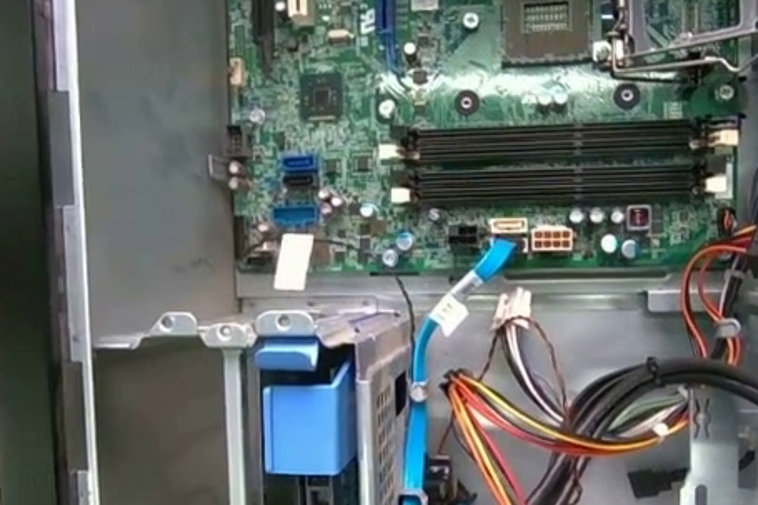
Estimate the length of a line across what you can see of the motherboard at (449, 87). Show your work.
True span ~ 24.7 cm
Edges: (230, 87), (742, 87)
Span in the image = 742 - 230 = 512 px
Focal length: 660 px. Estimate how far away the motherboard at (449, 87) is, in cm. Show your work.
Depth = focal length * true span / span in the image = 660 * 24.7 / 512 = 31.8 cm
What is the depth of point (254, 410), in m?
0.203
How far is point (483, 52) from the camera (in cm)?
31.7
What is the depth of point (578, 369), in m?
0.331
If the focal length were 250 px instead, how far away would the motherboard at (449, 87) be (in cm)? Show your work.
Depth = focal length * true span / span in the image = 250 * 24.7 / 512 = 12.1 cm
